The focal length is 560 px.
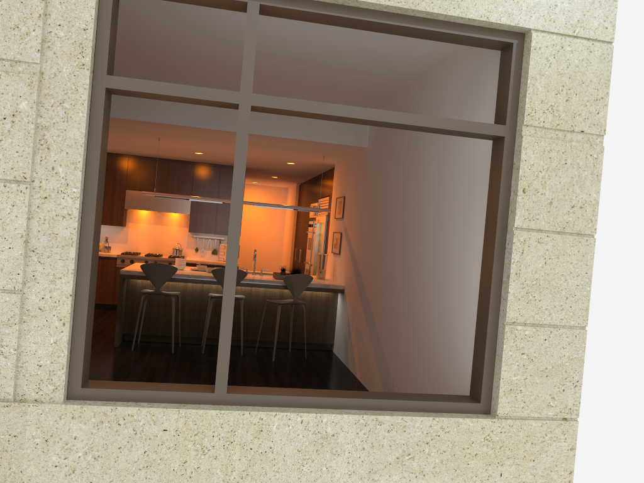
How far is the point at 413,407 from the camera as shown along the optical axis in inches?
124

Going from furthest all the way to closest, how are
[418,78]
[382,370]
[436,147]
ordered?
1. [382,370]
2. [418,78]
3. [436,147]

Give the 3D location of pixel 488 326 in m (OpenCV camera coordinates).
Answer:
(0.96, 0.49, 3.21)

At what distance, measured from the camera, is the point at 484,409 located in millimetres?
3216

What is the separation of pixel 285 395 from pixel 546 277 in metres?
1.61

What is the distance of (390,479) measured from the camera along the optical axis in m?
3.05

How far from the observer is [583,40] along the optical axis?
10.4ft

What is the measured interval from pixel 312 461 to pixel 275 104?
1.92m

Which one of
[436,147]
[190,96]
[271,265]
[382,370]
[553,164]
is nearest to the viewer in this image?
[190,96]

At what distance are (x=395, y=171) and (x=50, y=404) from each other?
365 cm

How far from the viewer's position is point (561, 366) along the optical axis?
3209mm

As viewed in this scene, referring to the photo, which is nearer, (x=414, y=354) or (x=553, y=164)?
(x=553, y=164)

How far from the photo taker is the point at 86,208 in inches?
112

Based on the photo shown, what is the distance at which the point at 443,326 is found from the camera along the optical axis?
398 cm

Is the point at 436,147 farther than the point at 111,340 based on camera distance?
No

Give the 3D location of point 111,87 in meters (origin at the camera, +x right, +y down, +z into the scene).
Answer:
(-1.07, -0.78, 2.84)

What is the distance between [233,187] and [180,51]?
2.40 meters

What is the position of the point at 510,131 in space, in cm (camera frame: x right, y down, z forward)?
(108, -63, 319)

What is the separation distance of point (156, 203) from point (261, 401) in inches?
279

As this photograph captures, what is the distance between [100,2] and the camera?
2.82 m

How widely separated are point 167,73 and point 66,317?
346cm

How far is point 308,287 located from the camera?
6974 mm
